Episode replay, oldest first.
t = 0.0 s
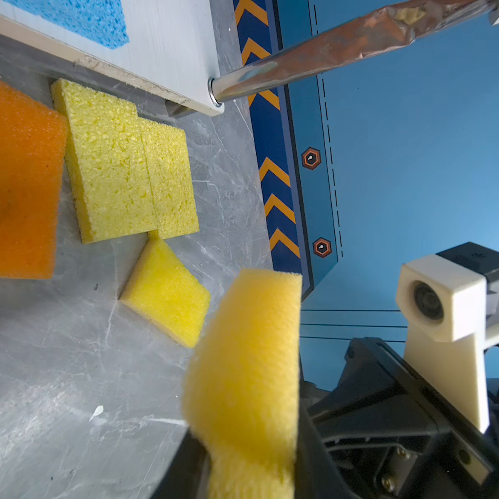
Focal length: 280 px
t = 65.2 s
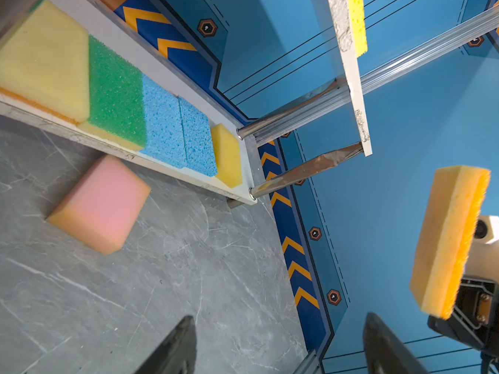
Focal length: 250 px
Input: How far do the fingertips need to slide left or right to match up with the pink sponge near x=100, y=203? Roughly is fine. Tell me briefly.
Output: Maybe 205 millimeters to the left.
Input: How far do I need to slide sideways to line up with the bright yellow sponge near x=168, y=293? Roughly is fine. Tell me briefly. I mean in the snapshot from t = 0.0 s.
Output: About 86 millimeters to the left, I think.
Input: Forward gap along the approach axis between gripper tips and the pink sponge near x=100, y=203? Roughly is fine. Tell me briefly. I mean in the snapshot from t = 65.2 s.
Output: About 192 millimeters along the axis.
